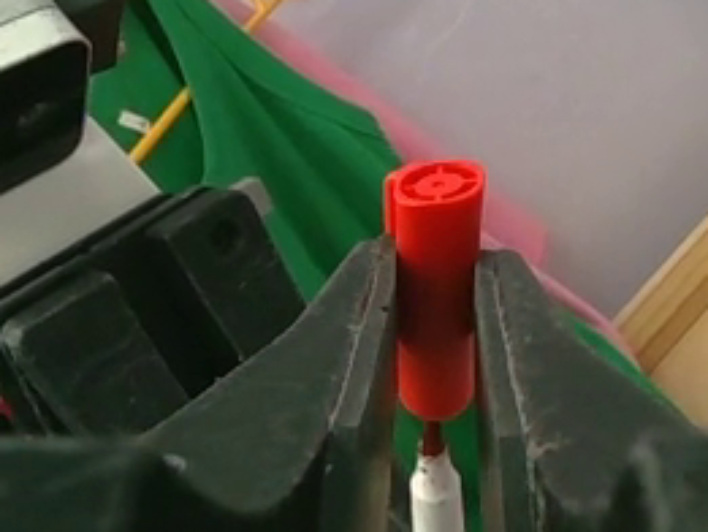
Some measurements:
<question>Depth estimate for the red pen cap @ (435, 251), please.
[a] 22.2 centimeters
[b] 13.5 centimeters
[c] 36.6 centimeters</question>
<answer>[b] 13.5 centimeters</answer>
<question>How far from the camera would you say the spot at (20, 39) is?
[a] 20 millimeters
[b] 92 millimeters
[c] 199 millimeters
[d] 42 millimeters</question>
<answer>[c] 199 millimeters</answer>
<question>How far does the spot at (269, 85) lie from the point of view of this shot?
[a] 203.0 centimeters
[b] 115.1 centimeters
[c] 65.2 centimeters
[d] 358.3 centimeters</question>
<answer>[c] 65.2 centimeters</answer>
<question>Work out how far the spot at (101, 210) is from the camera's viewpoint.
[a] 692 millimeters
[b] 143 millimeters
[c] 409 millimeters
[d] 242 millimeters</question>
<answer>[d] 242 millimeters</answer>
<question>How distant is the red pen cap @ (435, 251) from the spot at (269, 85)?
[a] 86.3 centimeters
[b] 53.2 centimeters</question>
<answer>[b] 53.2 centimeters</answer>
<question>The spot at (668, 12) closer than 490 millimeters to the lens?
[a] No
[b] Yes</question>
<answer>[a] No</answer>
